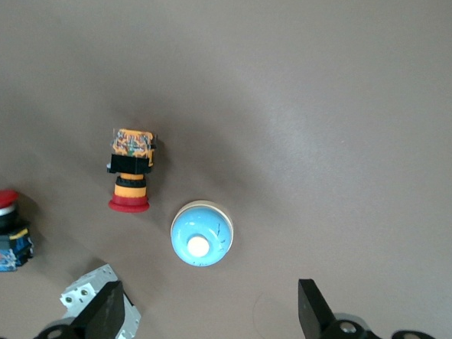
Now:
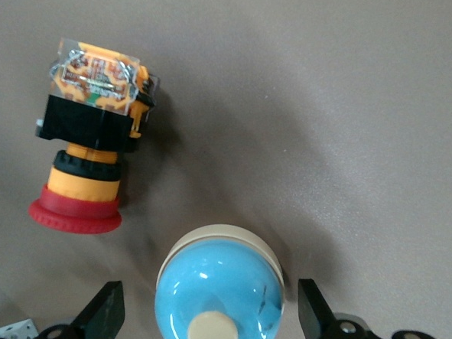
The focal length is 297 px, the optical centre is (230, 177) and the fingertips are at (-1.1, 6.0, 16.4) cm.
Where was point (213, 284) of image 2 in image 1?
[196, 226]
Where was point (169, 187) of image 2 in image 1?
[169, 186]
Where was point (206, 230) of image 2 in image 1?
[191, 204]
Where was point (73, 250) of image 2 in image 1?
[129, 221]
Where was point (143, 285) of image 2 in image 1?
[163, 236]
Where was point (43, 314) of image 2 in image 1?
[115, 259]
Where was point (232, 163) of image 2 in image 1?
[198, 170]
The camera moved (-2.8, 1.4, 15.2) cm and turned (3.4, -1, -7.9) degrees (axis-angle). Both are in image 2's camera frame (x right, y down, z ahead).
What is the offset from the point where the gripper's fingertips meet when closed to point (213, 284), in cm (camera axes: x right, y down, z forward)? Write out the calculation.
In image 1: (196, 226)
Lens distortion: small
Corrected for the turn = (196, 226) rotated by (-3.4, 1, 7.9) degrees = (193, 239)
Disparity in y = 239 - 284 = -45 px
Pixels from centre = 239 - 177 = 62 px
Depth = (focal length * move down - pixels from centre * move ahead) / disparity = (297 * 1.4 - 62 * 15.2) / (-45) = (415.8 - 942.4) / (-45) = -526.6 / (-45) = 11.7 cm
Right of the camera = (x - centre x) * depth / focal length = (213 - 230) * 11.7 / 297 = -0.7 cm
Down from the camera = (y - centre y) * depth / focal length = (284 - 177) * 11.7 / 297 = 4.2 cm
Offset = (right, down, depth) - fingertips = (-0.7, 4.2, 11.7) - (-1.1, 6.0, 16.4) = (0.4, -1.8, -4.7) cm
Is that point where the fingertips would close? no
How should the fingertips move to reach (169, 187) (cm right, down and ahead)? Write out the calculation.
In image 1: (169, 186)
Lens distortion: small
Corrected for the turn = (169, 186) rotated by (-3.4, 1, 7.9) degrees = (172, 195)
Disparity in y = 195 - 187 = 8 px, too small to triangulate
Depth: about 15.0 cm
Right of the camera = (x - centre x) * depth / focal length = (169 - 230) * 15.0 / 297 = -3.1 cm
Down from the camera = (y - centre y) * depth / focal length = (187 - 177) * 15.0 / 297 = 0.5 cm
Offset = (right, down, depth) - fingertips = (-3.1, 0.5, 15.0) - (-1.1, 6.0, 16.4) = (-2.0, -5.5, -1.4) cm
Is that point where the fingertips would close? no
